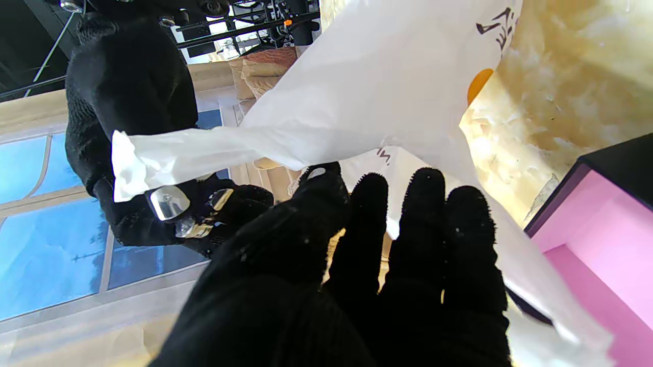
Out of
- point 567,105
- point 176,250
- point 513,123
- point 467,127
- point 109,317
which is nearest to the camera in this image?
point 567,105

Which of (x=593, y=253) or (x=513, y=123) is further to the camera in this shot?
(x=513, y=123)

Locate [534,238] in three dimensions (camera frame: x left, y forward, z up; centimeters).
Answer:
(-14.9, 19.6, -3.6)

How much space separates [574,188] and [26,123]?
1.199m

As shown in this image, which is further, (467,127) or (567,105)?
(467,127)

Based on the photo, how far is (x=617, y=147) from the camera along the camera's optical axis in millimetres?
138

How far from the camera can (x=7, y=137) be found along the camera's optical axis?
0.745 m

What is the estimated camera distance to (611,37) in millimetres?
169

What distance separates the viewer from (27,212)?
0.564 meters

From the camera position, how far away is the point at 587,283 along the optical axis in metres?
0.214

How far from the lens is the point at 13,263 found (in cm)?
48.3

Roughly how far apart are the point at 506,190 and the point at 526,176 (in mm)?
32

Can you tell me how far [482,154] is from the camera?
30.5cm

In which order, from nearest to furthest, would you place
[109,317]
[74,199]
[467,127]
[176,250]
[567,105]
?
[567,105] → [467,127] → [109,317] → [176,250] → [74,199]

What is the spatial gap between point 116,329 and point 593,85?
612 millimetres

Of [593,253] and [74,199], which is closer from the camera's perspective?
[593,253]

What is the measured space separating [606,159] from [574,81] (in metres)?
0.100

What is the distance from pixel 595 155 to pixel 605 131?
0.080 meters

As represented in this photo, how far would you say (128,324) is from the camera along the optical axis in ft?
1.366

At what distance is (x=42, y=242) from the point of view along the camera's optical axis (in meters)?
0.509

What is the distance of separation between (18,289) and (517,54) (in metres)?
0.758

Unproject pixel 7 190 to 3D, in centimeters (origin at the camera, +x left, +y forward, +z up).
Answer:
(71.1, 61.3, -0.6)

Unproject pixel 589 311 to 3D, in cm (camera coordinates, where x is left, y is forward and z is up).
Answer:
(-19.6, 20.1, -9.0)
